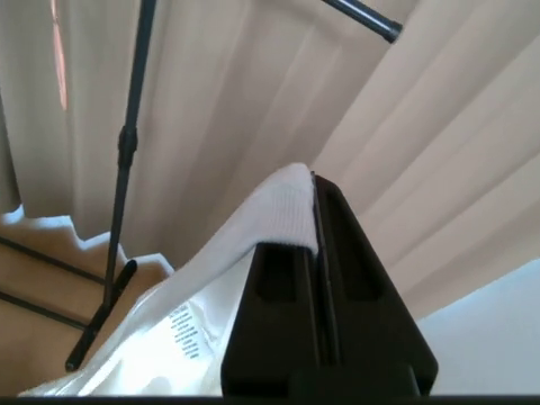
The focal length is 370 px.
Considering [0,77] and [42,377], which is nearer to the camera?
[0,77]

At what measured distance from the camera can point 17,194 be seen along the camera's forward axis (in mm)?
1243

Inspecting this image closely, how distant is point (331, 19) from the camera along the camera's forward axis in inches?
24.98

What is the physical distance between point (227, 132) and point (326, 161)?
0.250m

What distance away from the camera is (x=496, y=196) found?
0.814 meters

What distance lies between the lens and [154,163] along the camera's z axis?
3.277 ft

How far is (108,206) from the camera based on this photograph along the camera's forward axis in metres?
1.256

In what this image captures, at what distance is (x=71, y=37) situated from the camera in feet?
2.511

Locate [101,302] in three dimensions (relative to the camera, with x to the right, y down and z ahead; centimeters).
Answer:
(-57.7, 34.3, 126.4)

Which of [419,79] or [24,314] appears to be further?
[24,314]

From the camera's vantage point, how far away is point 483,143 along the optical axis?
0.729 metres

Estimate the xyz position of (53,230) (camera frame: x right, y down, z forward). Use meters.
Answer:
(-0.796, 0.102, 1.356)

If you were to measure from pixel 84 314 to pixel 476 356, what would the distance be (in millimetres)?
1201

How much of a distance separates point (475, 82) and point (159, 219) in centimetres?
98.7

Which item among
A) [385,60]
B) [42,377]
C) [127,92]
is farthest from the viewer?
[42,377]

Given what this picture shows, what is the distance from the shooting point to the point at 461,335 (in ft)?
3.387

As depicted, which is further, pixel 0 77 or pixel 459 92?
pixel 0 77

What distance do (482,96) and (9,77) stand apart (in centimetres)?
103.6

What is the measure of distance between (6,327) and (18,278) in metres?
0.162

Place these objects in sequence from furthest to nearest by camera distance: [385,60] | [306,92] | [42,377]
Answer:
[42,377] → [306,92] → [385,60]

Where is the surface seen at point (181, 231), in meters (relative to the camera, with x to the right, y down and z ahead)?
(-0.298, 0.098, 1.253)

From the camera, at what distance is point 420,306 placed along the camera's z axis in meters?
1.163

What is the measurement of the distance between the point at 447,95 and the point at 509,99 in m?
0.110
